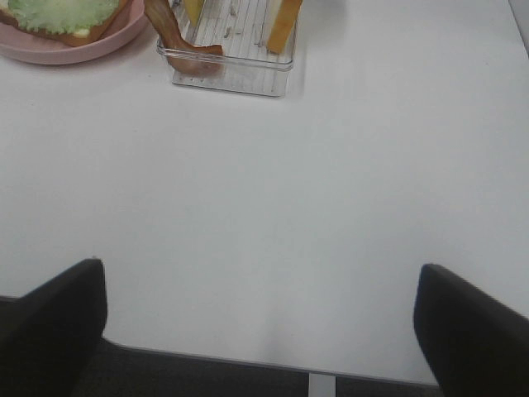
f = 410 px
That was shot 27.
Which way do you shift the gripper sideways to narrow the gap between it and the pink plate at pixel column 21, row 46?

Left

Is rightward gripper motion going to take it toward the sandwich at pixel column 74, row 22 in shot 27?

No

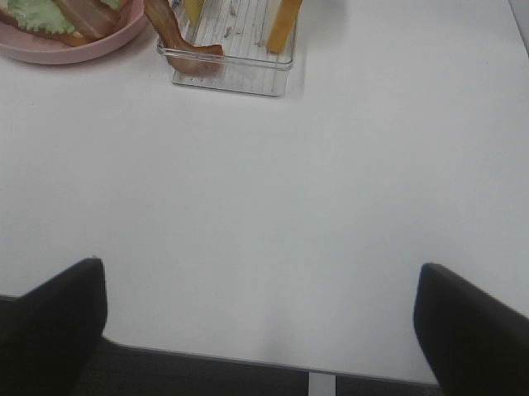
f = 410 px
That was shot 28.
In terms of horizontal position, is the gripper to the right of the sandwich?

Yes

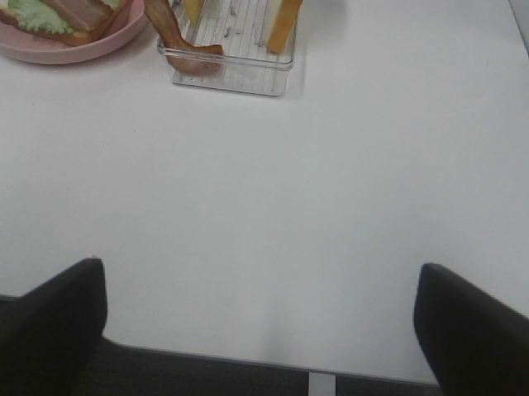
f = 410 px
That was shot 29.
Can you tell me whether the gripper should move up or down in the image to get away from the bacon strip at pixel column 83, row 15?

Down

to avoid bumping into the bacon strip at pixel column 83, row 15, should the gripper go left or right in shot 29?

Right

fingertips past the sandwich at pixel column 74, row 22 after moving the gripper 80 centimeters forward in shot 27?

Yes

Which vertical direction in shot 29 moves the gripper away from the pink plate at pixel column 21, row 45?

Down

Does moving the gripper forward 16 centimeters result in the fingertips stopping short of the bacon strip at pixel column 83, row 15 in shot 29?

Yes

